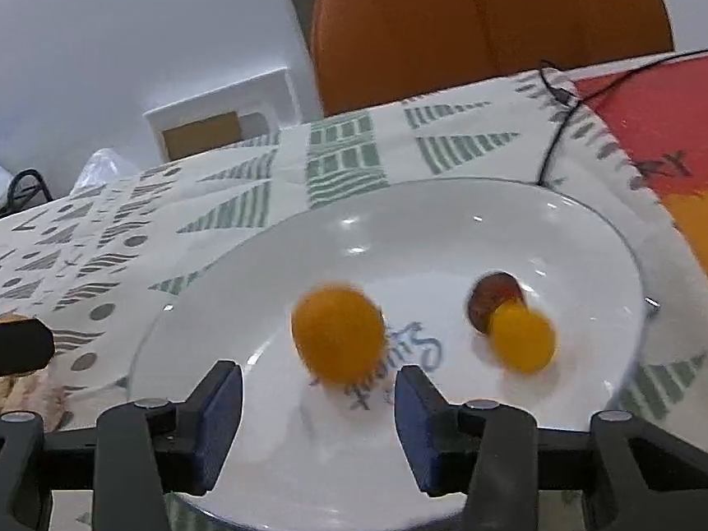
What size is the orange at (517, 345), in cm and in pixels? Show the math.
True span: about 2.4 cm
Opposite edges: (508, 368), (533, 310)
Span in the image = sqrt((533 - 508)^2 + (368 - 310)^2) = 63 px
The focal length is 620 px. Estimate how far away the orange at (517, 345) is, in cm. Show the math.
Distance = focal length * true span / span in the image = 620 * 2.4 / 63 = 23.6 cm
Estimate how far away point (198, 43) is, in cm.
175.7
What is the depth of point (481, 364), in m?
0.238
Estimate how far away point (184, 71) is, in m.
1.797
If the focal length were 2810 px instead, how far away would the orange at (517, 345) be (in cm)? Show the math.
Distance = focal length * true span / span in the image = 2810 * 2.4 / 63 = 107.0 cm
